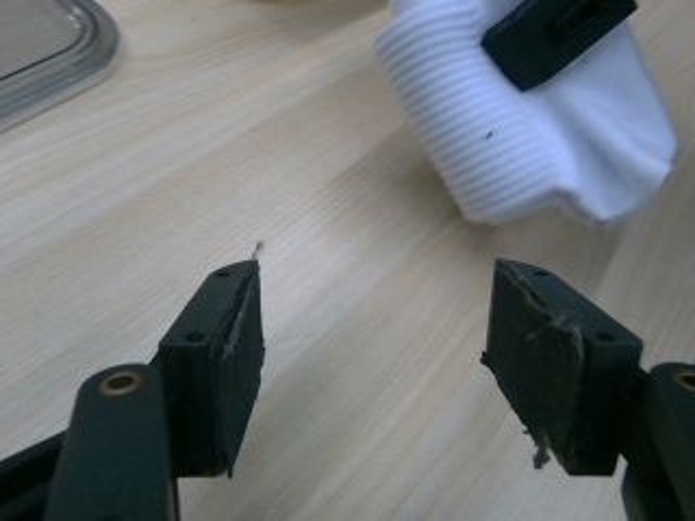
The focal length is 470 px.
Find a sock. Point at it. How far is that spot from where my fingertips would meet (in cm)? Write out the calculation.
Where the fingertips would meet: pixel (378, 291), depth ≈ 11.4 cm
Sock: pixel (531, 120), depth ≈ 14.8 cm
Ahead = object depth - fingertip depth = 14.8 - 11.4 = 3.4 cm
Right of the fingertips ≈ 5.1 cm
Down from the fingertips ≈ -5.2 cm
Distance = √(ahead² + right² + down²) = √(3.4² + 5.1² + (-5.2)²) = 8.0 cm
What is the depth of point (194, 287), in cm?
15.1
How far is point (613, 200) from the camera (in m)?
0.15
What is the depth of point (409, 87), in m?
0.15
